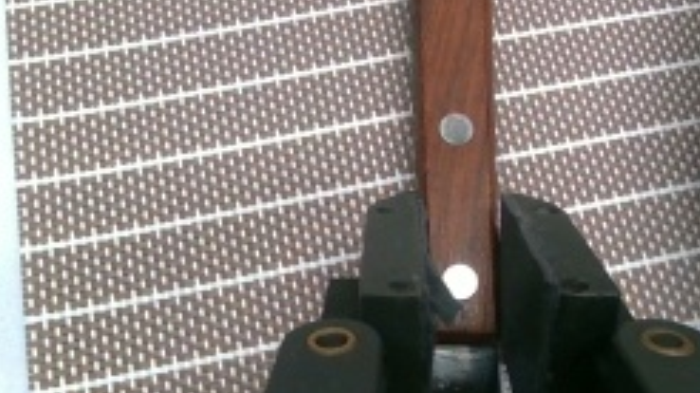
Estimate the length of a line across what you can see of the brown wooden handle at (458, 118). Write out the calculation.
True span ≈ 1.2 cm
Edges: (419, 120), (493, 118)
Span in the image = sqrt((493 - 419)^2 + (120 - 118)^2) = 74 px
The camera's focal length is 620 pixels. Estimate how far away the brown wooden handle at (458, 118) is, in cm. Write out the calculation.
Depth = focal length * true span / span in the image = 620 * 1.2 / 74 = 10.1 cm
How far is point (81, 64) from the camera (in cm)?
12.2
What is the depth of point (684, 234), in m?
0.116
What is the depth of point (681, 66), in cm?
12.6
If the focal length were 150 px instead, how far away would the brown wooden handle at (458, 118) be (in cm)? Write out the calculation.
Depth = focal length * true span / span in the image = 150 * 1.2 / 74 = 2.4 cm
